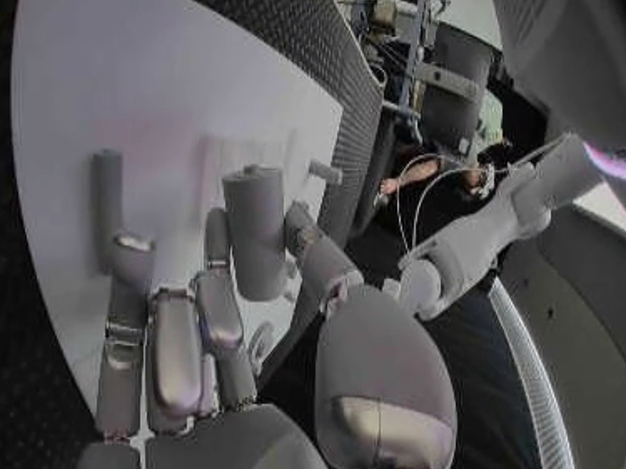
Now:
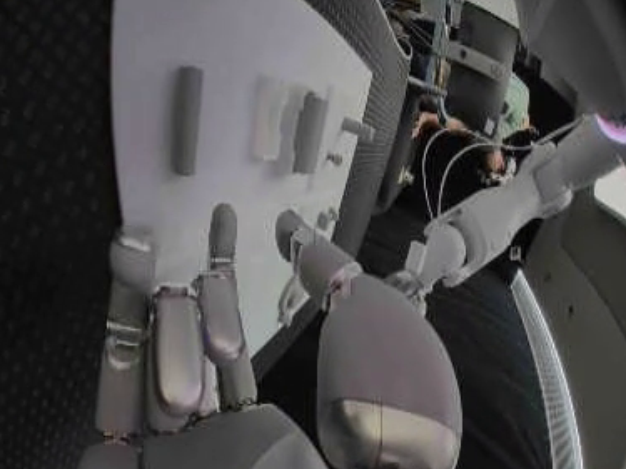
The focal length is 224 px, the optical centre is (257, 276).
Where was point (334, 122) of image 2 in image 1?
[299, 167]
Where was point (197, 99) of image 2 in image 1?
[116, 189]
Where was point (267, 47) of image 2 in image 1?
[213, 99]
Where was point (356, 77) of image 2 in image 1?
[324, 115]
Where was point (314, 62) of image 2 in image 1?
[274, 107]
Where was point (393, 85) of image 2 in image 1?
[366, 114]
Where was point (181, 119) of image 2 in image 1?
[99, 214]
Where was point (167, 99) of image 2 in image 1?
[87, 187]
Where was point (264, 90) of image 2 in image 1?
[210, 151]
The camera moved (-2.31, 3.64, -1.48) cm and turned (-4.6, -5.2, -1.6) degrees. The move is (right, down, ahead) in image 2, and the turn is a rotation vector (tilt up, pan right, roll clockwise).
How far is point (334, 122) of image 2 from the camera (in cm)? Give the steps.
Match in image 1: (299, 167)
Lens distortion: too large to triangulate
Depth by eye ≈ 24.8 cm
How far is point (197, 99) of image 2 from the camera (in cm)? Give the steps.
Match in image 1: (116, 189)
Lens distortion: too large to triangulate
Depth by eye ≈ 10.4 cm
